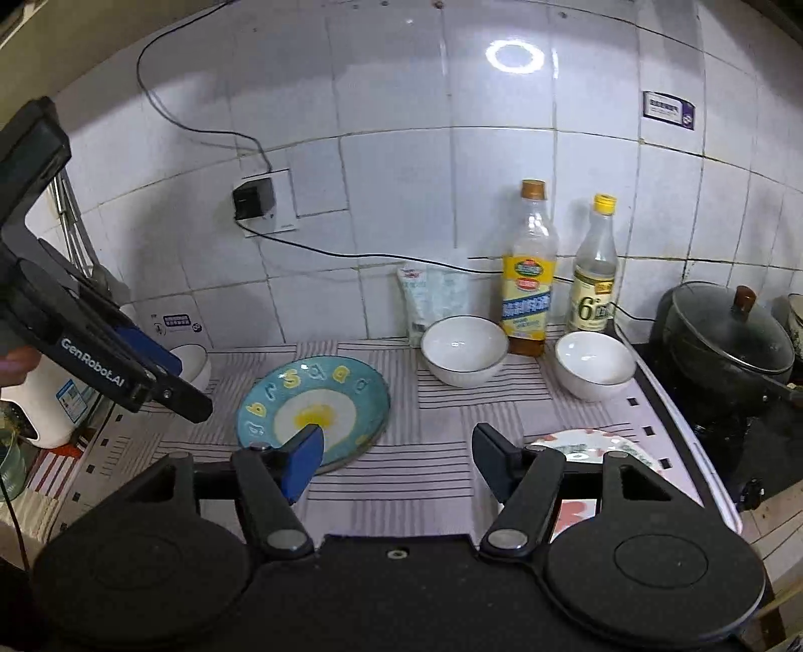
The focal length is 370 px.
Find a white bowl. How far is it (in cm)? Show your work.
Pixel: (464, 349)
Edge pixels: (421, 351), (507, 351)
Span in pixels = 507 - 421 = 86 px
Physical span ≈ 11.5 cm
Distance = focal length × physical span / span in pixels = 370 × 11.5 / 86 = 49.5 cm
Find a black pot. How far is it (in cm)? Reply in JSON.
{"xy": [706, 340], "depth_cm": 37.8}
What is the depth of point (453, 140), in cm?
43.6
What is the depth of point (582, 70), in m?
0.361
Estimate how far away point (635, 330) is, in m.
0.608
